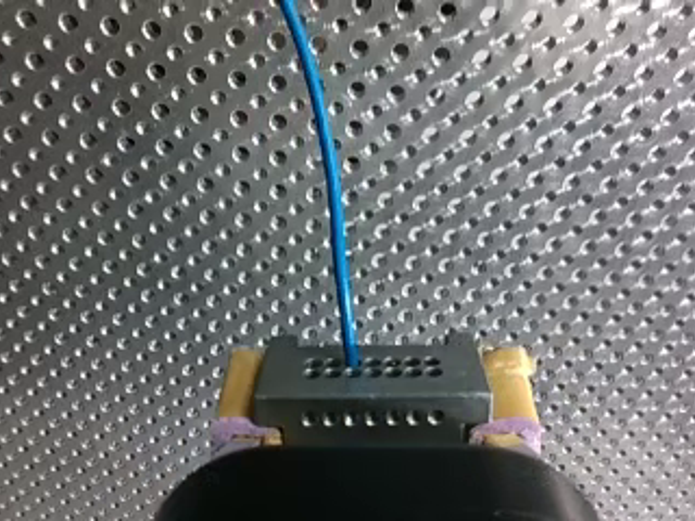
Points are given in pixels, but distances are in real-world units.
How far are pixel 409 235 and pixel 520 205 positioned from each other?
2.54 inches

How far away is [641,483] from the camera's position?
0.484 metres

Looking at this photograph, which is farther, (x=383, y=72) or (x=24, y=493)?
(x=24, y=493)

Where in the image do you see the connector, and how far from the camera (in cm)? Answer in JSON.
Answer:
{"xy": [363, 376], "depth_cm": 11.5}

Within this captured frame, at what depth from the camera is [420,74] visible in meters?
0.328

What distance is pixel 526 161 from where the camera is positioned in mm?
349

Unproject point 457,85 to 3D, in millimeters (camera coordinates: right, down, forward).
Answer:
(55, -87, 329)

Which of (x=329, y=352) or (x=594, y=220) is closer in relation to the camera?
(x=329, y=352)

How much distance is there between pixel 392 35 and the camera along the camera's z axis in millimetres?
317

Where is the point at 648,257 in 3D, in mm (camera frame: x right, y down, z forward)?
(175, -2, 377)

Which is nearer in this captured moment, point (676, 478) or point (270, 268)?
point (270, 268)

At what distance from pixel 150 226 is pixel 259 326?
92 mm

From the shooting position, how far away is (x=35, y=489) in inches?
20.51

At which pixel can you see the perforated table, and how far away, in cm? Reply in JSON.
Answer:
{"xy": [70, 218], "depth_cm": 38.2}

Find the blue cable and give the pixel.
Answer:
[335, 218]

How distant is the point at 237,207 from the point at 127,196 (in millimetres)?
62

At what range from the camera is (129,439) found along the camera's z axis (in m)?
0.483

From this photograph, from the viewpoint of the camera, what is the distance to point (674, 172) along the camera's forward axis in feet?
1.145

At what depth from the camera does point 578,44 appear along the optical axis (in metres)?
0.315

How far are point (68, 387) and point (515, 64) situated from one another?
0.356 meters
